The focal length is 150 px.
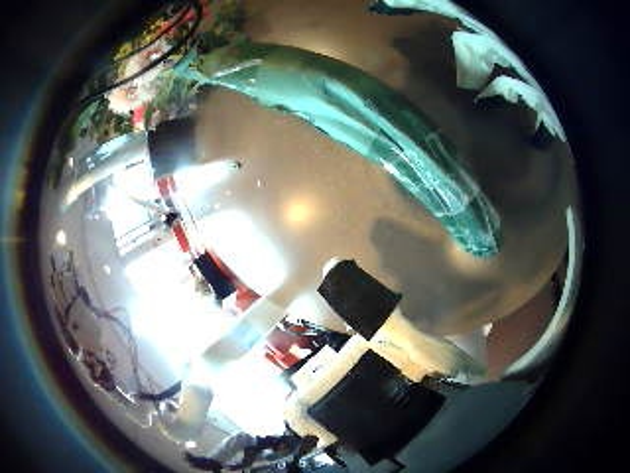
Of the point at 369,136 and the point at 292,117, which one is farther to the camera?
the point at 292,117

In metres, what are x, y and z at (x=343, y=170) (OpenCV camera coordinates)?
(0.022, -0.043, 0.095)

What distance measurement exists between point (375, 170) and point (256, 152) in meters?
0.113

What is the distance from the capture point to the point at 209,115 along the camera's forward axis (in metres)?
0.148

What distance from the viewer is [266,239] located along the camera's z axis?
0.617 ft

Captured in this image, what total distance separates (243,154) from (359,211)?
13.7 centimetres

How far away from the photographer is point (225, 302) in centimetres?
91.1

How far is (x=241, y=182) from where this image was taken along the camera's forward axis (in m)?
0.166

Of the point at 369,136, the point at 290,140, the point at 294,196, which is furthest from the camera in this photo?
the point at 294,196

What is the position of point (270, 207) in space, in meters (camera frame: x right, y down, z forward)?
(-0.043, -0.027, 0.155)

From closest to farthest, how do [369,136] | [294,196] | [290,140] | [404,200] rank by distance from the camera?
[369,136] < [404,200] < [290,140] < [294,196]

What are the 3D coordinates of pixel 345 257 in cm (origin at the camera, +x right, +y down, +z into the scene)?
(3.0, 2.1, 12.7)

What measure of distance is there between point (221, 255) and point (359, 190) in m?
0.387

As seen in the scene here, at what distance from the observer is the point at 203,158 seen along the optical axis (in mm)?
202

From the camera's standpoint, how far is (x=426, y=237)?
3.19 inches

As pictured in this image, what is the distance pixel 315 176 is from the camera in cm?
10.9

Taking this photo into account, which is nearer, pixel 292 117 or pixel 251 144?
pixel 292 117

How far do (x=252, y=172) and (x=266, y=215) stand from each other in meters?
0.051

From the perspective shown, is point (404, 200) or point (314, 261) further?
point (314, 261)

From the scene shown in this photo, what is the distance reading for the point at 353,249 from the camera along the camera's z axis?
0.119 meters

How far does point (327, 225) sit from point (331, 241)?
0.015 meters

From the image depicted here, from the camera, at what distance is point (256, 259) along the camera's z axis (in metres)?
0.233

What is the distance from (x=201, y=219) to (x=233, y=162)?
0.272 meters
